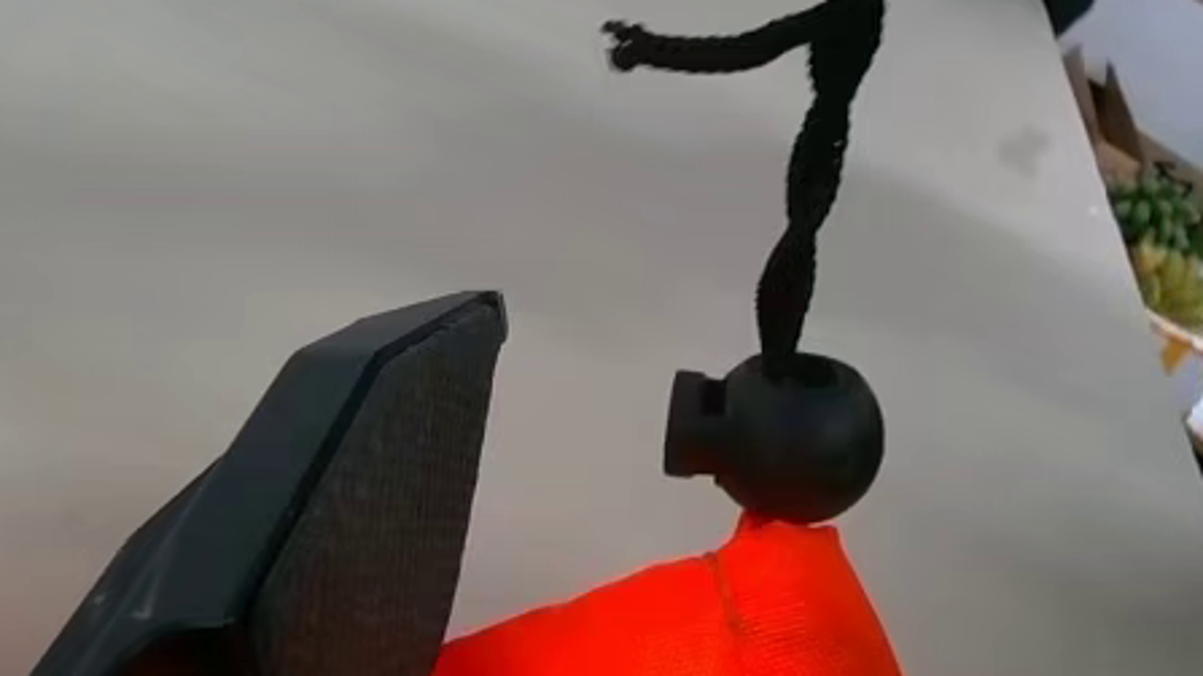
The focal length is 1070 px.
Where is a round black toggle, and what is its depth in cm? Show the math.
Location: (776, 434)
Edge pixels: (666, 437), (884, 437)
Size in the image = 884 - 666 = 218 px
True size ≈ 2.6 cm
Depth = focal length * true size / size in the image = 1070 * 2.6 / 218 = 12.8 cm
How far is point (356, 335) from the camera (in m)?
0.083
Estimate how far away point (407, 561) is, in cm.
7.8
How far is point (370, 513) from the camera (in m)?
0.072
